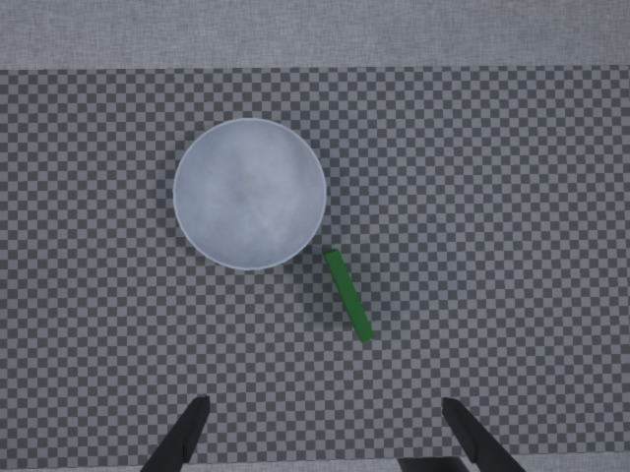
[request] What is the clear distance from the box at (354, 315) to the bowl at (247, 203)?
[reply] 0.9 inches
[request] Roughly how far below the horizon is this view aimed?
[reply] 88°
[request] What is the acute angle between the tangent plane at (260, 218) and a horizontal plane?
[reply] 0°
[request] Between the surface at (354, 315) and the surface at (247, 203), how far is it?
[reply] 8.1 inches
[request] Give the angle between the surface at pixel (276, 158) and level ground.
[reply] 30°
